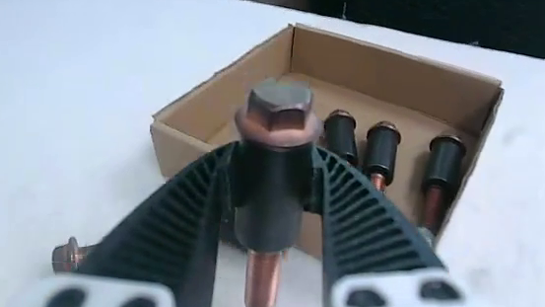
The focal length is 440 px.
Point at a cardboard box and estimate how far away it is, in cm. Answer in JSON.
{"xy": [430, 98], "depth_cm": 32.2}
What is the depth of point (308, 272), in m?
0.225
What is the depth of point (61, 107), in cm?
35.9
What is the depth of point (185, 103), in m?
0.274
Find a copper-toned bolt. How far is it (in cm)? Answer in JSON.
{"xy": [69, 256], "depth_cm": 19.9}
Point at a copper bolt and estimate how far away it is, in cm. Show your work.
Pixel: (261, 271)
Endpoints: (245, 282), (278, 285)
Span in pixels = √((278 - 245)² + (285 - 282)²) = 33 px
Real span ≈ 1.0 cm
Distance from the camera = focal length × real span / span in pixels = 440 × 1.0 / 33 = 13.3 cm
